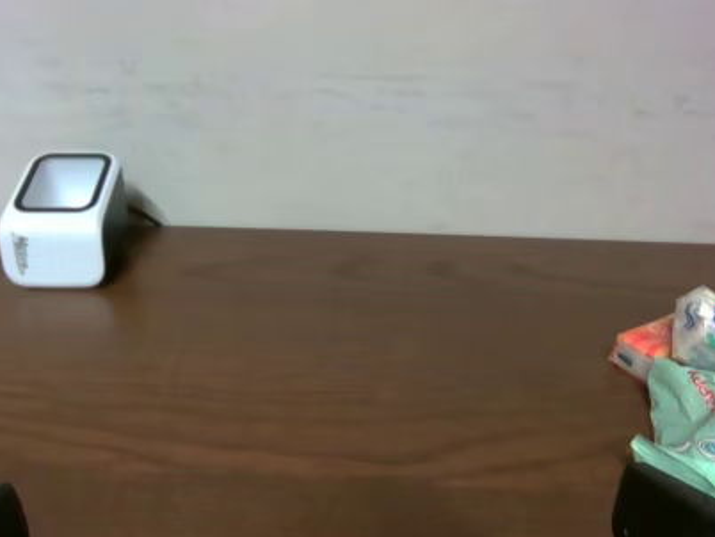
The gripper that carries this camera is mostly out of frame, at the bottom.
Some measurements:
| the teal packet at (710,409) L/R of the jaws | Right |
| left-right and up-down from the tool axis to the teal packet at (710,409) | Right: 9 inches and down: 4 inches |
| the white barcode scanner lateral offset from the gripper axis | Left: 8 inches |
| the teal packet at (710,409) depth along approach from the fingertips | 8 inches |
